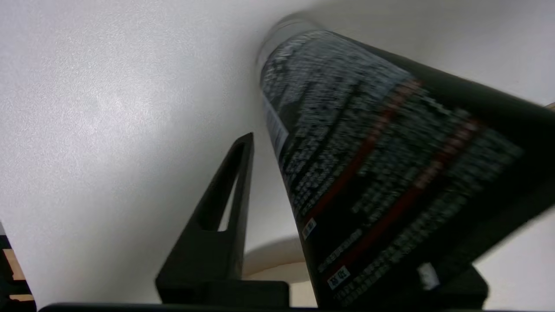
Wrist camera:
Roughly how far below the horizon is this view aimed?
roughly 63°
